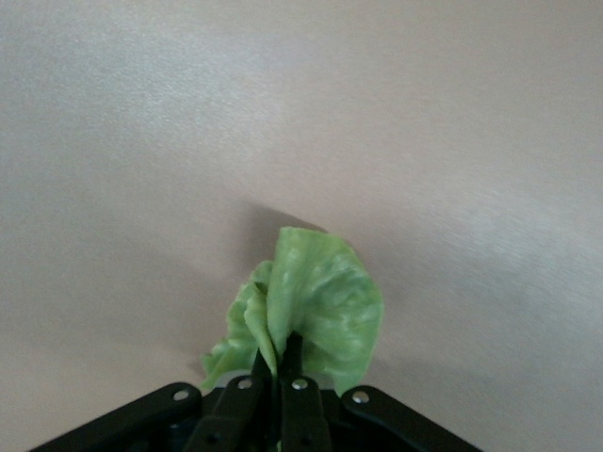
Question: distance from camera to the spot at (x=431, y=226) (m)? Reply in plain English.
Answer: Somewhere near 0.157 meters.

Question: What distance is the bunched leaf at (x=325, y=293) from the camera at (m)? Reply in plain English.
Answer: 0.152 meters from the camera.

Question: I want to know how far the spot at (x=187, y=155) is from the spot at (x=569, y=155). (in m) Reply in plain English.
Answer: My estimate is 0.160 meters.

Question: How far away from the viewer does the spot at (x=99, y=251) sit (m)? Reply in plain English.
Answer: Depth: 0.162 meters.

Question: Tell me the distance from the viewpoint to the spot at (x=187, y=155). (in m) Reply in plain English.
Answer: That's 0.154 meters.

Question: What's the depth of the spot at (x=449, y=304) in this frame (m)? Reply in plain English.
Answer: Somewhere near 0.162 meters.

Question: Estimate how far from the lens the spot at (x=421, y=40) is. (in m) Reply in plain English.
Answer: It's about 0.145 meters away.

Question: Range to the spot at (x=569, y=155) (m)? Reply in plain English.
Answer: Approximately 0.151 meters.

